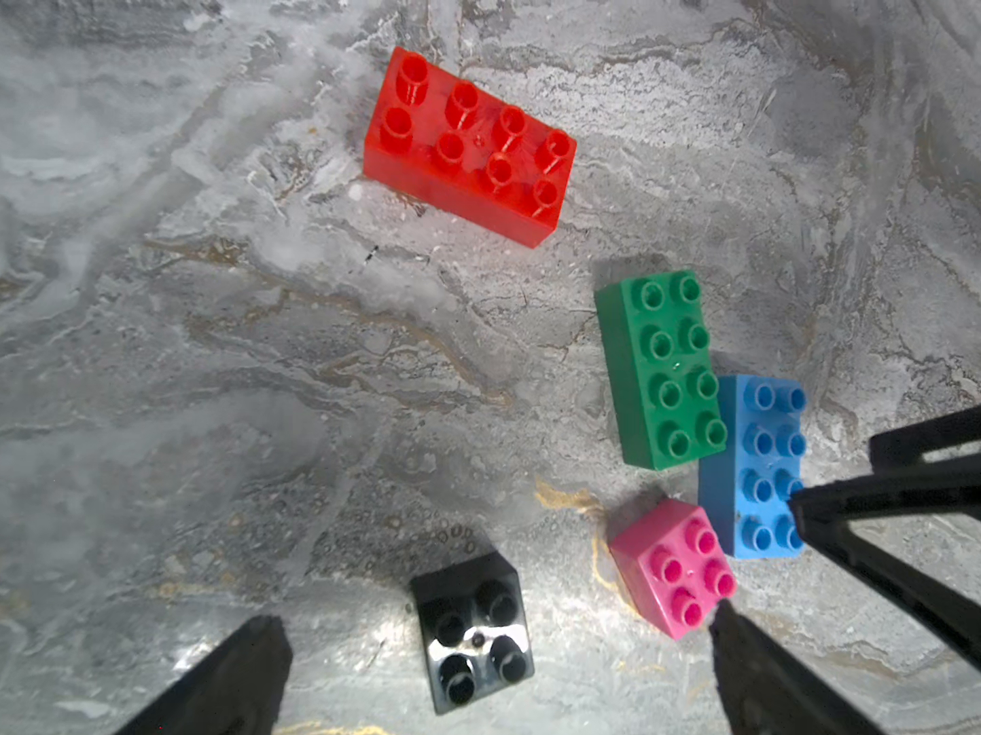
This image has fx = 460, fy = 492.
Query: If y counts upward from the bottom of the image, does max(y of the pink brick at x=675, y=569, y of the green brick at x=648, y=309) equal the y of the pink brick at x=675, y=569?
1. no
2. yes
Result: 1
Query: If the photo is cropped starting at the upper edge, would the pink brick at x=675, y=569 be removed before the green brick at x=648, y=309?
1. yes
2. no
Result: 2
Query: Starting from the centre of the picture, which direction leads toward the green brick at x=648, y=309, left or right?
1. right
2. left
Result: 1
Query: Would shifting the gripper to the right, as the camera sees it, shrink its sideways misalignment with the pink brick at x=675, y=569?
1. yes
2. no
Result: 1
Query: To protect a centred gripper from the pink brick at x=675, y=569, on which side should a bumper pad go, left or right?
1. left
2. right
Result: 2
